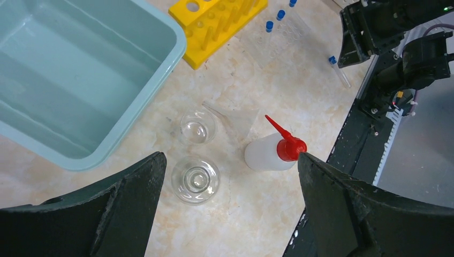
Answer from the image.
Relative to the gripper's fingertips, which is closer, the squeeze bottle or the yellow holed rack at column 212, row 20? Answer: the squeeze bottle
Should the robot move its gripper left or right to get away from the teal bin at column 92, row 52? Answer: right
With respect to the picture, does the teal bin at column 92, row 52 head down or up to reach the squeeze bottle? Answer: down
